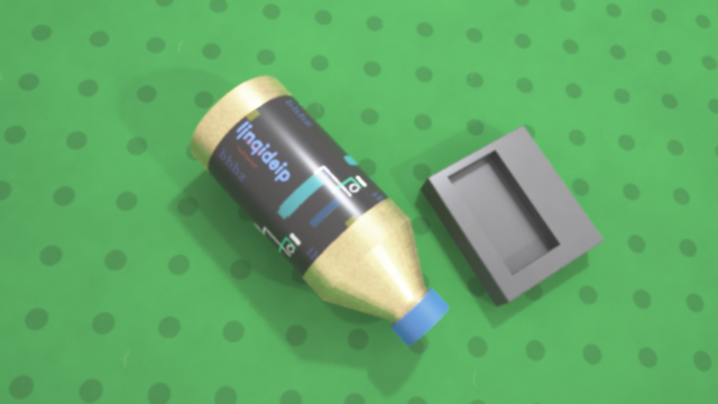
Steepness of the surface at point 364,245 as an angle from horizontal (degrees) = 6
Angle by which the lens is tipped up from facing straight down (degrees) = 18
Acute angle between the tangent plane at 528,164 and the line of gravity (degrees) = 90
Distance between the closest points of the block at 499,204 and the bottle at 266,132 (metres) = 0.030
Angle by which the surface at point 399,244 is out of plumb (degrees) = 50
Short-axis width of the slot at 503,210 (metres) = 0.036
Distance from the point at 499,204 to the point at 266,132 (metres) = 0.150
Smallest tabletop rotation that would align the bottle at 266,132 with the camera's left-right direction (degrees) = 47
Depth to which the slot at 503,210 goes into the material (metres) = 0.010
